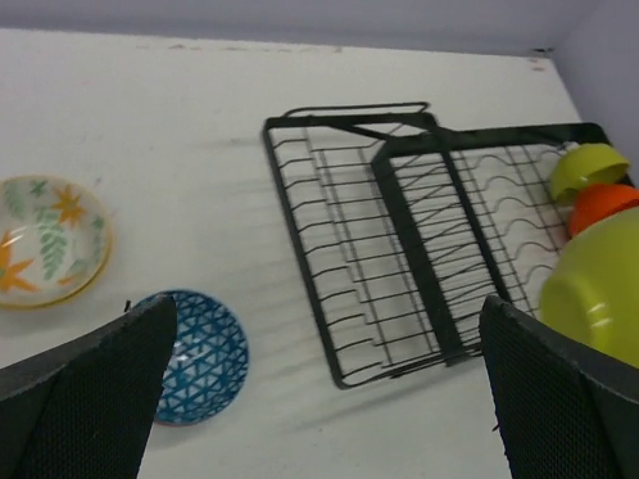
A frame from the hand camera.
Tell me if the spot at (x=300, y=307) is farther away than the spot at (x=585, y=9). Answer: No
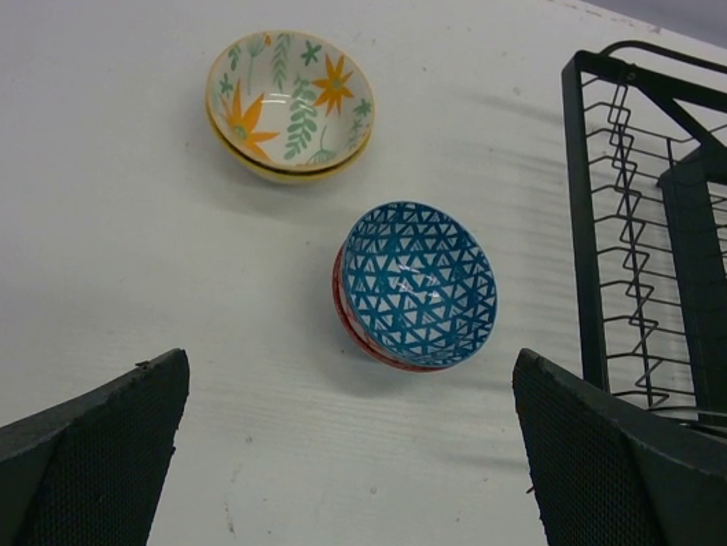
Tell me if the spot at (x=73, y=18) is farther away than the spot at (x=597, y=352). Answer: Yes
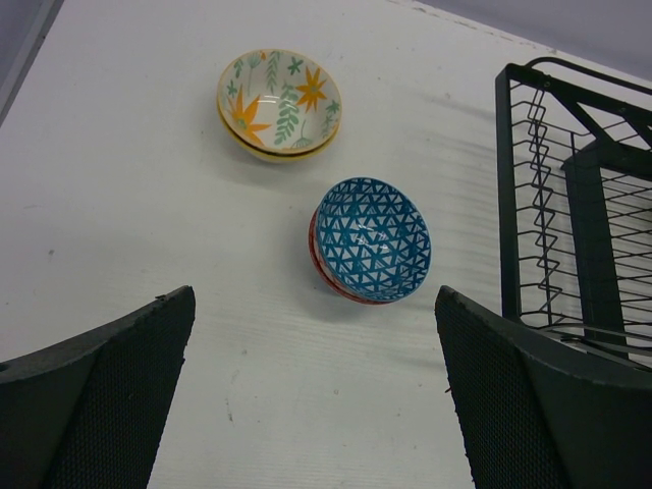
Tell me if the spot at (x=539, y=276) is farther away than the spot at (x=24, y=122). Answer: Yes
